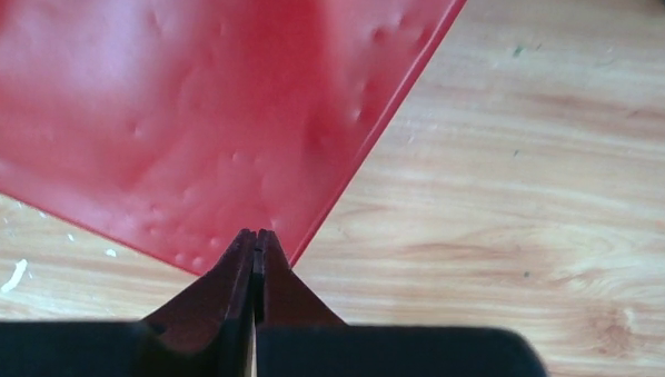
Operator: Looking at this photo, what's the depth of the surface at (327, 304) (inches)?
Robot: 12.1 in
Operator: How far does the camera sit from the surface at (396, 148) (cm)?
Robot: 26.1 cm
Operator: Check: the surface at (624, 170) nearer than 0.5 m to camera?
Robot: yes
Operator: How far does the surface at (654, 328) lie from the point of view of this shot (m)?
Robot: 0.326 m
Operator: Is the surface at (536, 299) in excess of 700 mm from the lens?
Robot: no
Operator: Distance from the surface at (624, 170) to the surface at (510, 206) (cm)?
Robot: 6.0 cm
